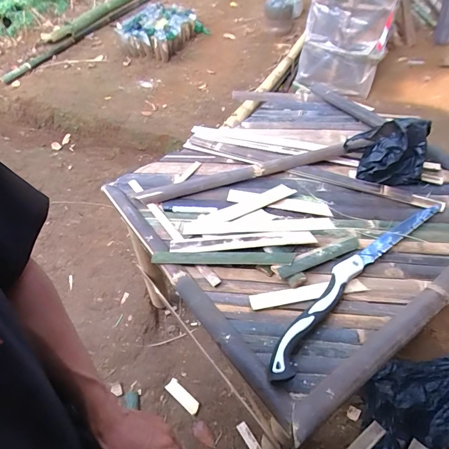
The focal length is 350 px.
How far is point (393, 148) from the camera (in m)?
0.868
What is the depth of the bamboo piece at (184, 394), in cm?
123.5
